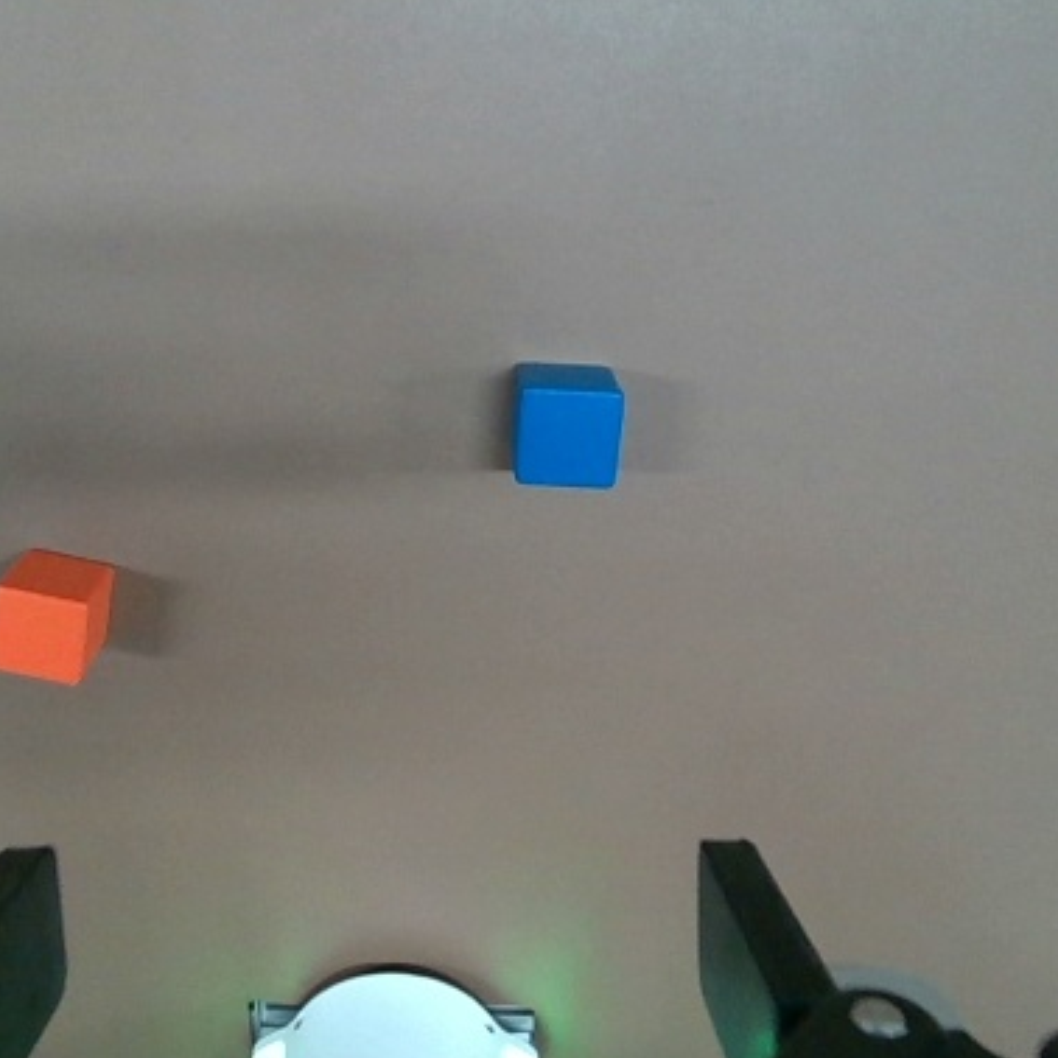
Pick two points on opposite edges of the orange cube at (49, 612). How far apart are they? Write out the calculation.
Actual size ≈ 6.5 cm
Edge pixels: (36, 675), (62, 555)
Size in the image = √((62 − 36)² + (675 − 555)²) = 123 px
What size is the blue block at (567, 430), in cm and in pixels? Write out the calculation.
Actual size ≈ 6.0 cm
Edge pixels: (566, 484), (570, 364)
Size in the image = √((570 − 566)² + (484 − 364)²) = 120 px
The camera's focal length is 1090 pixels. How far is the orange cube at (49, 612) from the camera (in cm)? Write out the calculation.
Distance = focal length × actual size ÷ size in the image = 1090 × 6.5 ÷ 123 = 57.6 cm
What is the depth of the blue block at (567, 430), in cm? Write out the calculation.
Distance = focal length × actual size ÷ size in the image = 1090 × 6.0 ÷ 120 = 54.5 cm
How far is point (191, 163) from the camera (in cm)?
52.5
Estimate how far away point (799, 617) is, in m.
0.604
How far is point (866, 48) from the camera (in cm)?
50.3
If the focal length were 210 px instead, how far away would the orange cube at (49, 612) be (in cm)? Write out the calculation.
Distance = focal length × actual size ÷ size in the image = 210 × 6.5 ÷ 123 = 11.1 cm
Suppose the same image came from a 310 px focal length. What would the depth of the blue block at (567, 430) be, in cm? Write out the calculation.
Distance = focal length × actual size ÷ size in the image = 310 × 6.0 ÷ 120 = 15.5 cm
